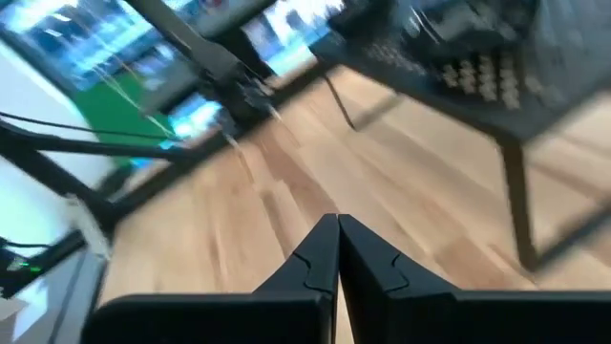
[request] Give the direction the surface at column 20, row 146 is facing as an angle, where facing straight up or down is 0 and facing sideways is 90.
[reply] 89°.
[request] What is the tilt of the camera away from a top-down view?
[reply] 54°.
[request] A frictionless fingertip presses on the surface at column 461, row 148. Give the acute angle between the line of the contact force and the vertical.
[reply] 0°.
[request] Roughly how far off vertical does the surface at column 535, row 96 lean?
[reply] 88°.
